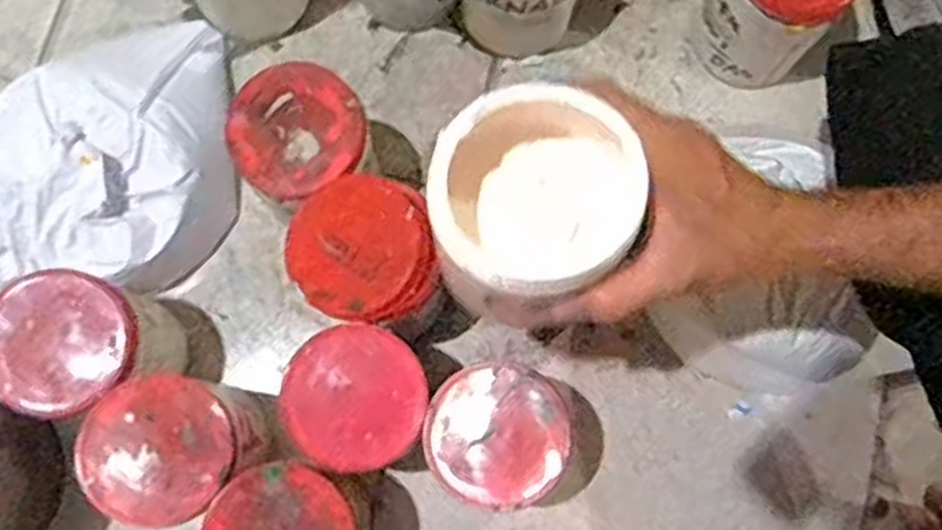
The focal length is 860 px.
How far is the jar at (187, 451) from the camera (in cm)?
64.1
